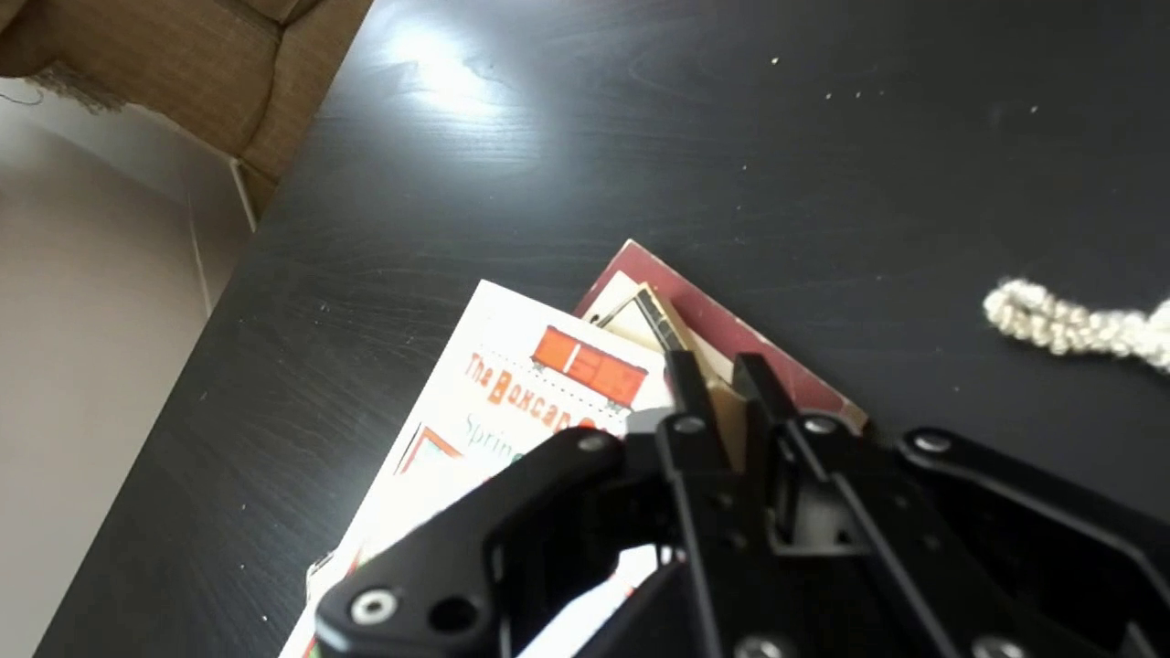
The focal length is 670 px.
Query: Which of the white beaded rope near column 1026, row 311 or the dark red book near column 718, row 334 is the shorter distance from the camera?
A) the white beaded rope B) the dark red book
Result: A)
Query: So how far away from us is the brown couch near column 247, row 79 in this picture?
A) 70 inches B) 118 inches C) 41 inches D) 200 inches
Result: C)
